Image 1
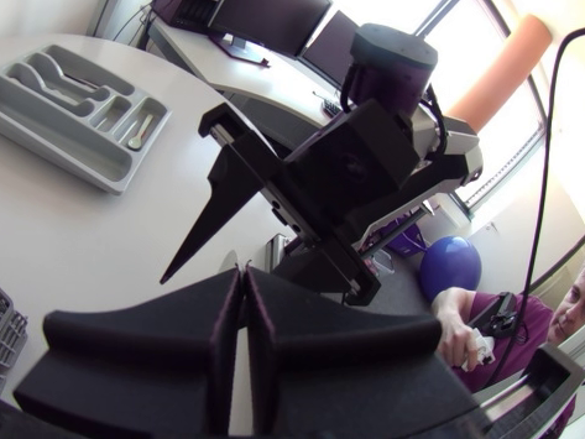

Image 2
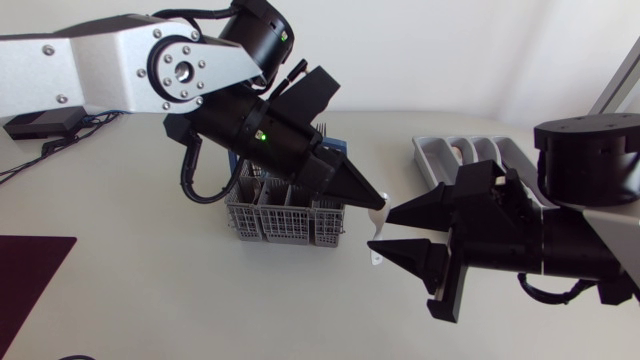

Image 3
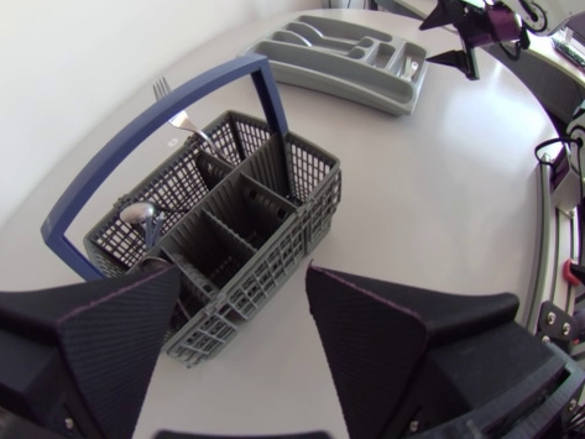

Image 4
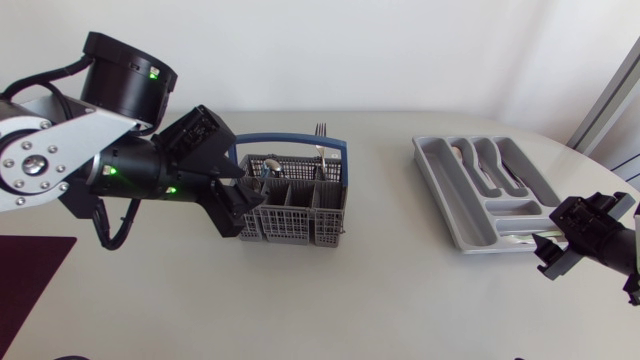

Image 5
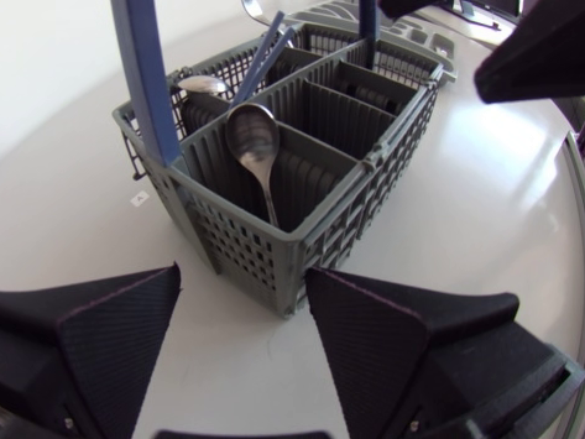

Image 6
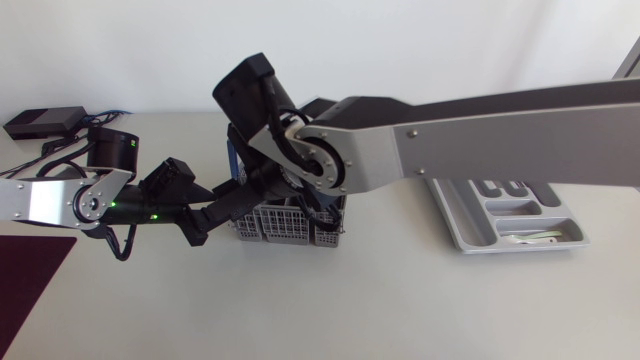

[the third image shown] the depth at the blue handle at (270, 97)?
22.3 cm
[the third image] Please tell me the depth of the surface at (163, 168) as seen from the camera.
26.0 cm
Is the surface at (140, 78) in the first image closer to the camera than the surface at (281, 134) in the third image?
no
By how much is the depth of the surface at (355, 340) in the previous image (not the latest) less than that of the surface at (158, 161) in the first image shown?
39.9 cm
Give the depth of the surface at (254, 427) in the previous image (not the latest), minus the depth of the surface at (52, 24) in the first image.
-36.5 cm
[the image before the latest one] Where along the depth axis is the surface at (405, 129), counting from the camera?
13.9 cm
